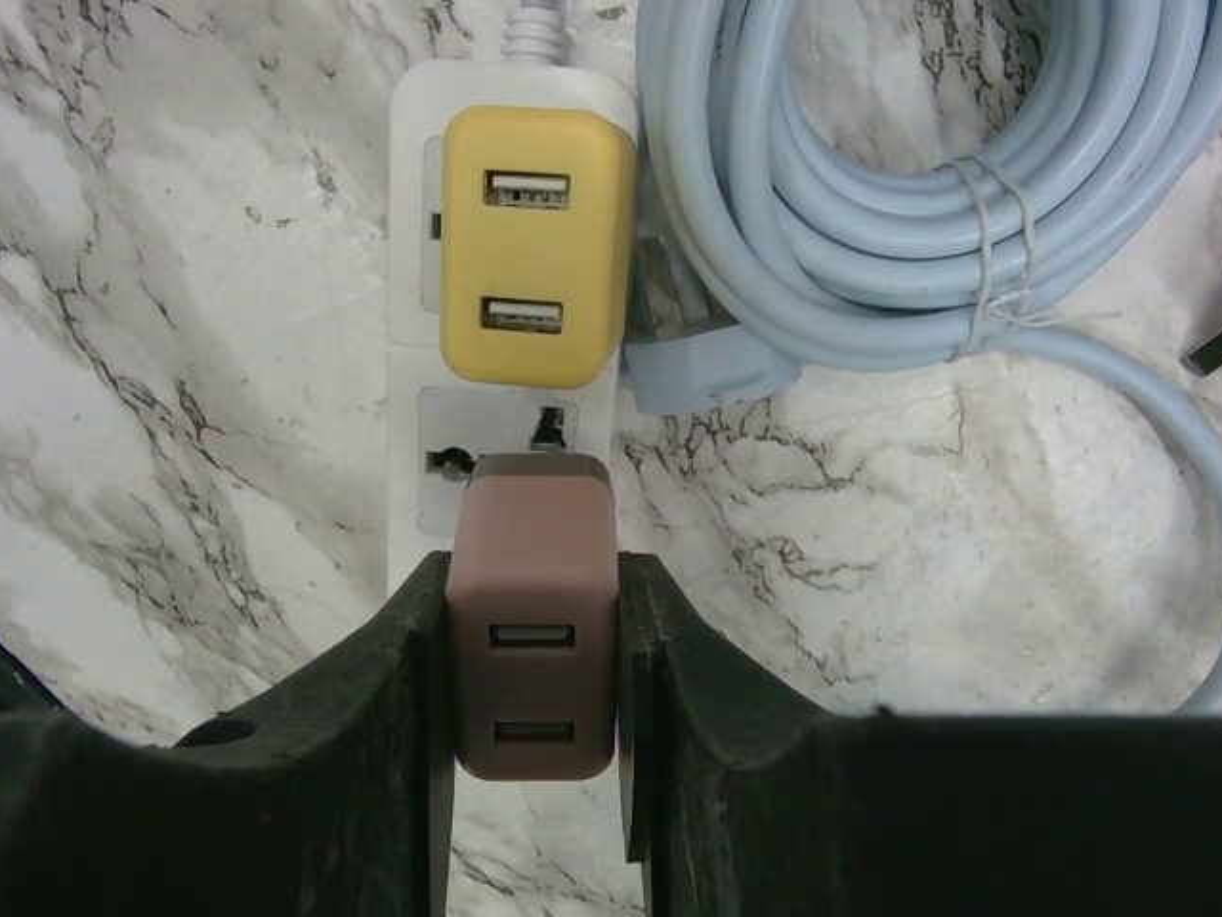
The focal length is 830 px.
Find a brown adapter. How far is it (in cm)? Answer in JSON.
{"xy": [533, 581], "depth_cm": 11.4}
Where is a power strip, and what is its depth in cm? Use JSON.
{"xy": [455, 421], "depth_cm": 17.6}
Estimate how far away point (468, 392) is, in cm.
17.4
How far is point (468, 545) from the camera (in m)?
0.121
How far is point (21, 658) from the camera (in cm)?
24.4
